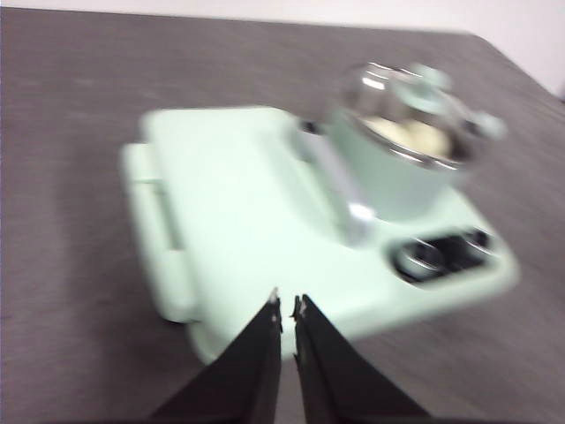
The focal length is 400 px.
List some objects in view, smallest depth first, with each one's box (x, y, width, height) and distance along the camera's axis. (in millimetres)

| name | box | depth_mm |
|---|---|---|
| mint green electric stove | [122, 107, 396, 255] | 339 |
| glass pot lid | [339, 63, 166, 107] | 427 |
| white dumpling | [402, 120, 49, 37] | 428 |
| white dumpling | [364, 117, 52, 33] | 437 |

